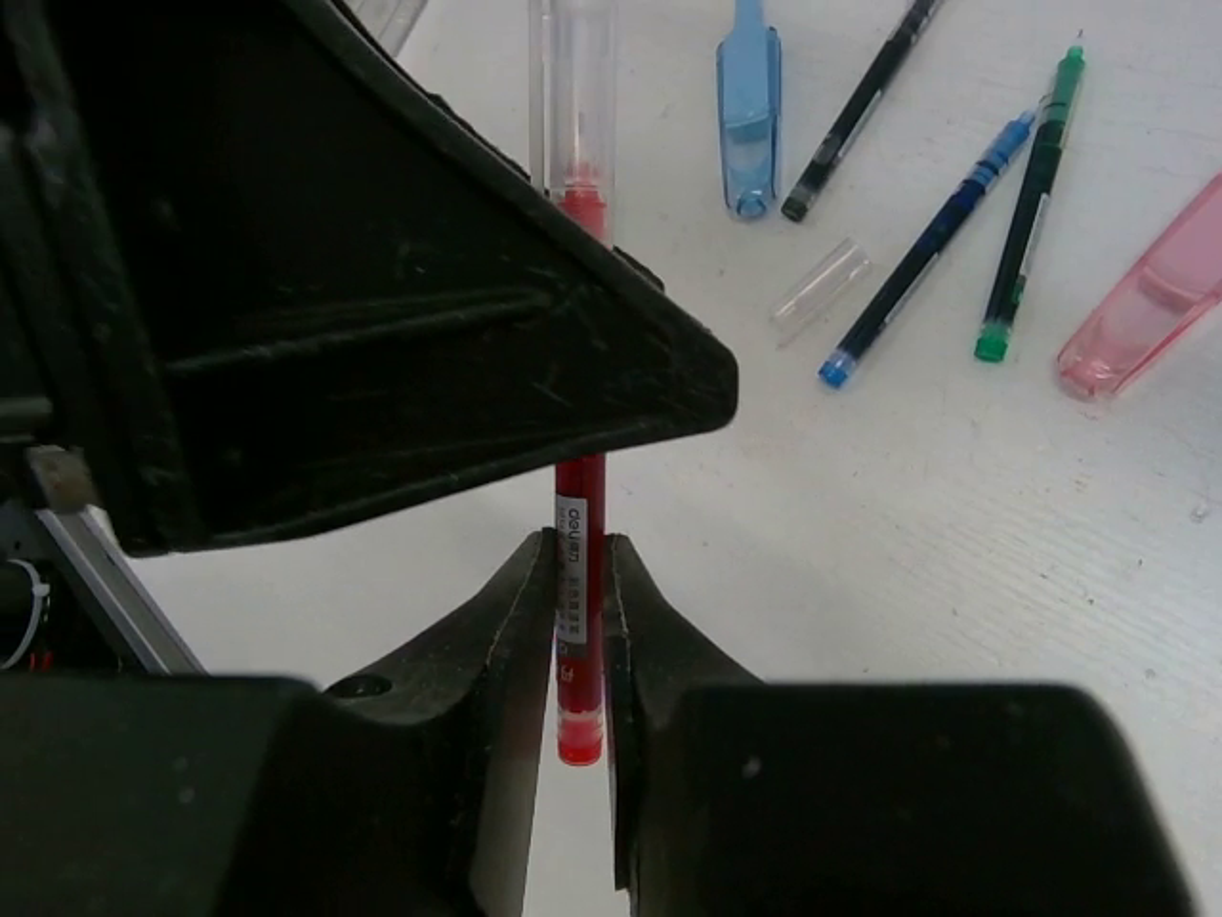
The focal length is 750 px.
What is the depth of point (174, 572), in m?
0.41
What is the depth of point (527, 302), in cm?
10.3
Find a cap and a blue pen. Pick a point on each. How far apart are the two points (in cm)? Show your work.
Cap: at (846, 266), depth: about 27.4 cm
Blue pen: at (902, 285), depth: about 26.3 cm
Gap in the image plane: about 1.9 cm
Depth gap = 27.4 - 26.3 = 1.1 cm
Straight-line distance = sqrt(gap in the image plane^2 + depth gap^2) = sqrt(1.9^2 + 1.1^2) = 2.2 cm
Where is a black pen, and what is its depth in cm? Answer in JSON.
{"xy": [892, 56], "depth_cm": 28.7}
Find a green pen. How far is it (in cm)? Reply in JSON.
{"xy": [1058, 106], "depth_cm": 25.3}
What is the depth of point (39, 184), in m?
0.07
